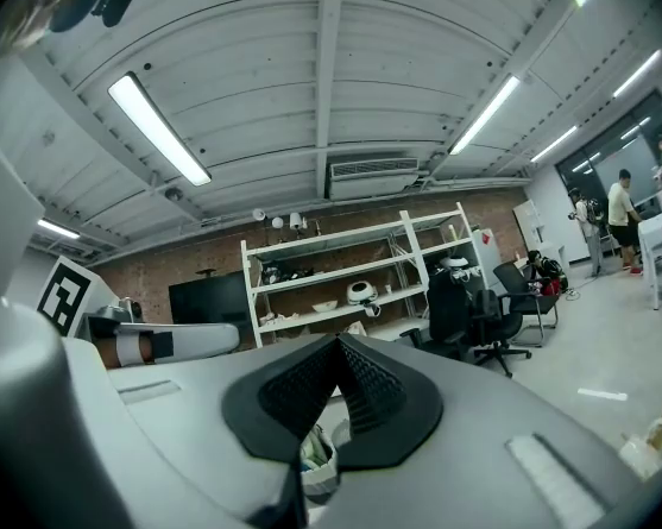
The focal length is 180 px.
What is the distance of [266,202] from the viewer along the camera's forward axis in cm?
266.4

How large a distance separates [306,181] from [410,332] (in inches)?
91.31

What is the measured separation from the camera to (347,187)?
2.218 m

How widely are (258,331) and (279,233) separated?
1.371 metres

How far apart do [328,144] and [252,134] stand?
855 mm

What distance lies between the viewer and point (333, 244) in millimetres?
2292

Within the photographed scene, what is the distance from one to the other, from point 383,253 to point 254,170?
6.888ft

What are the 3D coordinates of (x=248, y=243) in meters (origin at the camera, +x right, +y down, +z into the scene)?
(-1.201, -0.297, 2.482)

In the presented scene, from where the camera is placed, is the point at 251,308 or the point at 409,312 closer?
the point at 251,308

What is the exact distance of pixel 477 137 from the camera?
1.837 metres

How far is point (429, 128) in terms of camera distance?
1.691 meters

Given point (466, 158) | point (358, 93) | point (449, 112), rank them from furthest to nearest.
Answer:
point (466, 158) → point (449, 112) → point (358, 93)

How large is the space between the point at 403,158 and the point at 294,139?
139.3 cm

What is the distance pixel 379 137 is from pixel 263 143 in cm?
136.0

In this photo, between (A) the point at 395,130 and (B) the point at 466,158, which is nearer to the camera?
(A) the point at 395,130

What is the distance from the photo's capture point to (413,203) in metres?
2.815

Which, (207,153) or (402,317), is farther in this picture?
(402,317)

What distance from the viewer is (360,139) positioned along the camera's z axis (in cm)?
180.7

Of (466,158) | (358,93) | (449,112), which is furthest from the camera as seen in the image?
(466,158)

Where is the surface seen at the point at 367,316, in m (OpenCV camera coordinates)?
(0.512, 0.743, 2.456)

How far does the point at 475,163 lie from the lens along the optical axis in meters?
2.579

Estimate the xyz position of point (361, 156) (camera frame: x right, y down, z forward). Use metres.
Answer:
(0.397, -1.409, 2.057)

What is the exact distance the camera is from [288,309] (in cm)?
237.8
